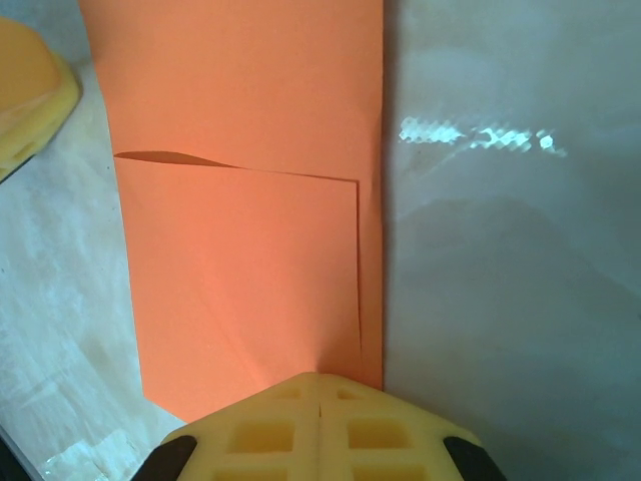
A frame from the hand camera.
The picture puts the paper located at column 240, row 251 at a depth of 9.4 centimeters.
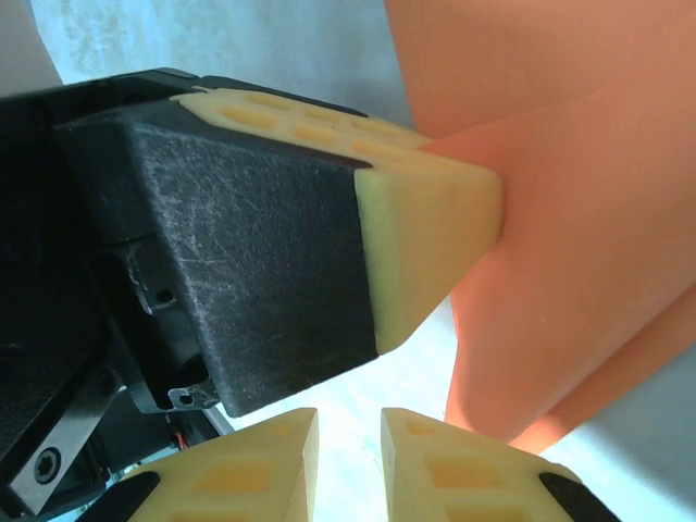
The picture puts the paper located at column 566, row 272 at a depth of 8.5 centimeters.
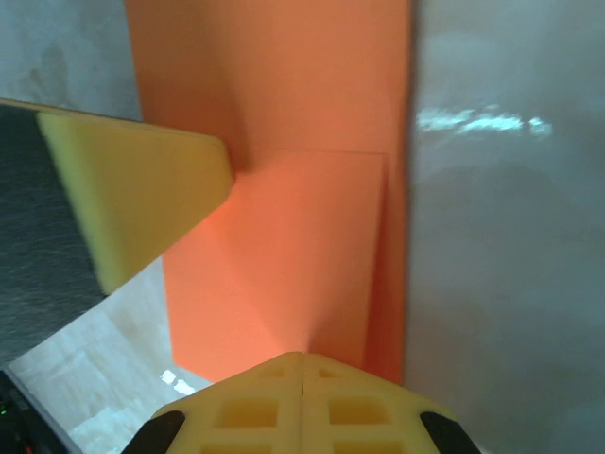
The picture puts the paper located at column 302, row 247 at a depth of 9.9 centimeters.
